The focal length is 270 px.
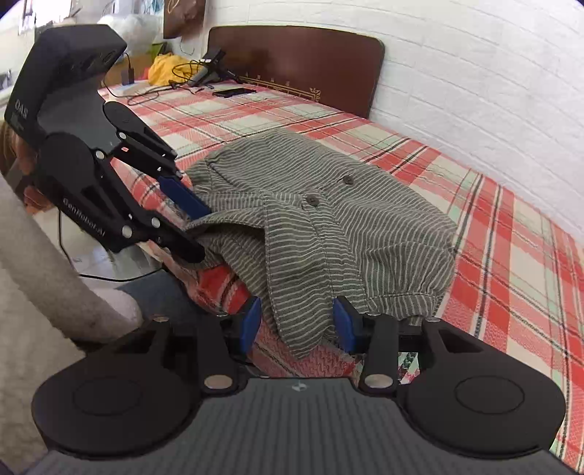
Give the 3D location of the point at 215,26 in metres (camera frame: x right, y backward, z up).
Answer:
(-0.373, -0.920, 0.939)

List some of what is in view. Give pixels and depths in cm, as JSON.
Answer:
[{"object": "white brick wall", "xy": [474, 73], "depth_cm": 47.4}, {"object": "grey-green striped button shirt", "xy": [328, 219], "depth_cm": 21.9}, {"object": "phone", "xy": [233, 92], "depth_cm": 77.4}, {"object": "red plaid cover", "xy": [511, 263], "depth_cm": 30.8}, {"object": "yellow cloth", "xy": [164, 65], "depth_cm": 87.0}, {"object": "dark headboard", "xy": [299, 61], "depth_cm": 76.7}]

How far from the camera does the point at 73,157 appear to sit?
4.74 inches

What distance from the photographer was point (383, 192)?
257 millimetres

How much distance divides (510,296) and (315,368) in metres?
0.26

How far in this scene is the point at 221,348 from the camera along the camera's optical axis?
7.1 cm

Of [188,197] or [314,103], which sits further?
[314,103]

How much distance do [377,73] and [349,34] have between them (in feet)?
0.49

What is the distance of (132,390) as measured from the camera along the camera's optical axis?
0.153 ft

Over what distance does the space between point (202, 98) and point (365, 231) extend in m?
0.73

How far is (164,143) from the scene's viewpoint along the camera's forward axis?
0.721 feet

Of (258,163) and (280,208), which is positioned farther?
(258,163)

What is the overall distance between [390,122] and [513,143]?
347mm

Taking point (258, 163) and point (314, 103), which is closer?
point (258, 163)

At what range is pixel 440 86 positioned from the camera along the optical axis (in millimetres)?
551

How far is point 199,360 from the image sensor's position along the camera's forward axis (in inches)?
2.50

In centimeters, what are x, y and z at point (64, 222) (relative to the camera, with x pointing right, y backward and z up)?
(-129.4, -109.6, 7.9)

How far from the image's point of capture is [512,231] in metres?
0.37
